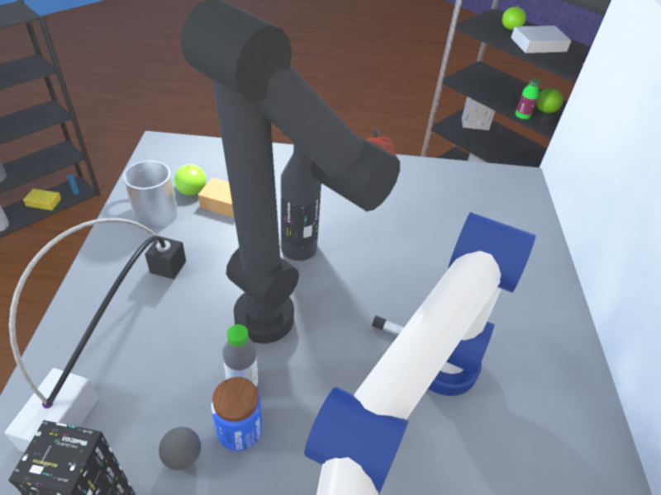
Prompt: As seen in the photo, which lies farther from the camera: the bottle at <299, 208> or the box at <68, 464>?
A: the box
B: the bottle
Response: B

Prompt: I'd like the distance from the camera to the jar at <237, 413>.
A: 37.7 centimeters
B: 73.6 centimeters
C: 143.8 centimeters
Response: B

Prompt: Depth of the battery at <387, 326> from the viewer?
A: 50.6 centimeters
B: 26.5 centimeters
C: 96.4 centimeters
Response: C

